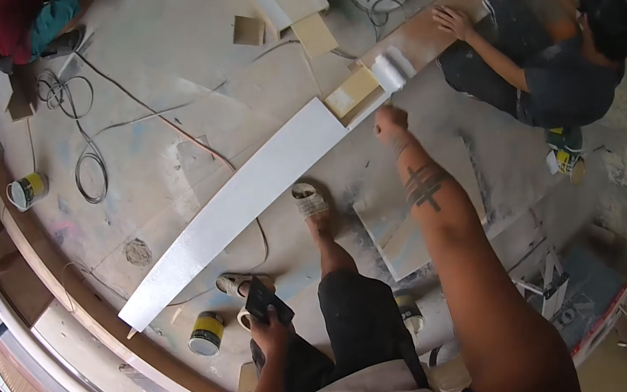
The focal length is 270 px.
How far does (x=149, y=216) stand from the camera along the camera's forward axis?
1.047 meters

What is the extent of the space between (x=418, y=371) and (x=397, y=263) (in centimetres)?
86.2

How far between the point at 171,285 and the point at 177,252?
0.553 feet

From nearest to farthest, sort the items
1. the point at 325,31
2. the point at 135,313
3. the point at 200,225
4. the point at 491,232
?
the point at 325,31 < the point at 200,225 < the point at 135,313 < the point at 491,232

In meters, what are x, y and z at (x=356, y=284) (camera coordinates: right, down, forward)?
(0.108, 0.218, 0.628)

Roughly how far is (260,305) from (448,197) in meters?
0.461

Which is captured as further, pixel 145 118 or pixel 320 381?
pixel 145 118

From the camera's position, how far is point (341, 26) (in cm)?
86.4

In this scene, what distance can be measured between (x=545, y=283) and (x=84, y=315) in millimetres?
2806

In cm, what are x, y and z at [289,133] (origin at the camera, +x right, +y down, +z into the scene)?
(-7.0, -18.5, 77.4)

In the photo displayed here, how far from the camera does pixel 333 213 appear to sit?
1098 mm

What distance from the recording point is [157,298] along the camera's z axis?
36.21 inches

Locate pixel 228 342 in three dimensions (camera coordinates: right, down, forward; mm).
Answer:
(-500, 865, 1353)

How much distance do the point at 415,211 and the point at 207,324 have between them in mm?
1152

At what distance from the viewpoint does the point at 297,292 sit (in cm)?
120.2

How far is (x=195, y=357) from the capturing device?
1356 millimetres

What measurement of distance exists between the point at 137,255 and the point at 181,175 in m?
0.501

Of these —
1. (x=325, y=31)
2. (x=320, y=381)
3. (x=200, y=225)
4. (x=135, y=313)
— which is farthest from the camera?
(x=135, y=313)

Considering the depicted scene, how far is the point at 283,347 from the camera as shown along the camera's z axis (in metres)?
0.511

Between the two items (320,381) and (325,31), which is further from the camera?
(325,31)

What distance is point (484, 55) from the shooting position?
668 millimetres

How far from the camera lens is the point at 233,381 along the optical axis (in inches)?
54.36
